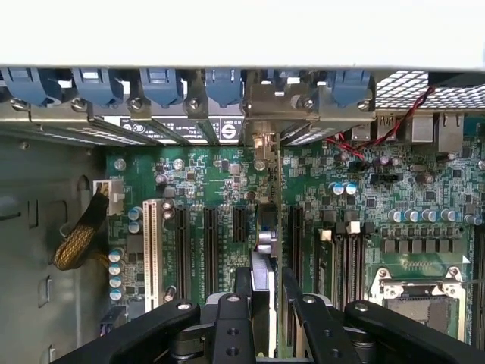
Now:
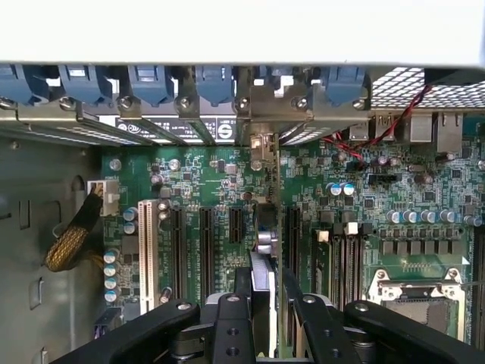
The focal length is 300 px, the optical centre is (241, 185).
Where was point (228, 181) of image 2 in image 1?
[232, 181]
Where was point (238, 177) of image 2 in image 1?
[241, 176]
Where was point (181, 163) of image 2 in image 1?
[185, 163]
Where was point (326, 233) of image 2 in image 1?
[329, 232]
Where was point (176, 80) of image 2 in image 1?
[186, 82]
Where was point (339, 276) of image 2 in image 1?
[342, 275]
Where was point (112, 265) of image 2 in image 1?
[117, 264]
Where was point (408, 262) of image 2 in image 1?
[410, 260]
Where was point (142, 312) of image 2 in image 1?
[145, 311]
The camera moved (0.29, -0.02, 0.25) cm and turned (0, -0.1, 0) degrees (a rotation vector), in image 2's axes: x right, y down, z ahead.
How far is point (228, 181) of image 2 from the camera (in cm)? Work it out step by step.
Same point in image 1: (232, 181)
Lens distortion: small
With the camera's turn undone = (232, 181) rotated by (0, 0.1, 0) degrees = (233, 181)
Shift in x = 233 - 228 = 5 px, too small to triangulate
Depth by eye ≈ 21.4 cm
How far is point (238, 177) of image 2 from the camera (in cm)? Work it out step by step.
Same point in image 1: (241, 176)
Lens distortion: small
With the camera's turn undone = (241, 176) rotated by (0, 0.1, 0) degrees = (242, 176)
Shift in x = 242 - 238 = 4 px, too small to triangulate
Depth by eye ≈ 21.4 cm
